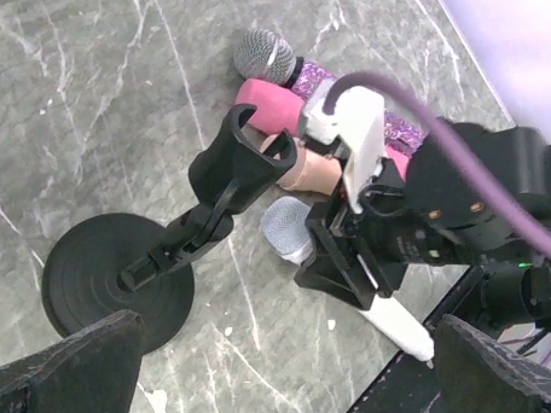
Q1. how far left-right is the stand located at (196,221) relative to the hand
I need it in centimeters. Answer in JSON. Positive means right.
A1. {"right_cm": -4.9}

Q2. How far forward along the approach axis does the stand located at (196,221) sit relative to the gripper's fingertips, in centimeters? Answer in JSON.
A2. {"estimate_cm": 9.3}

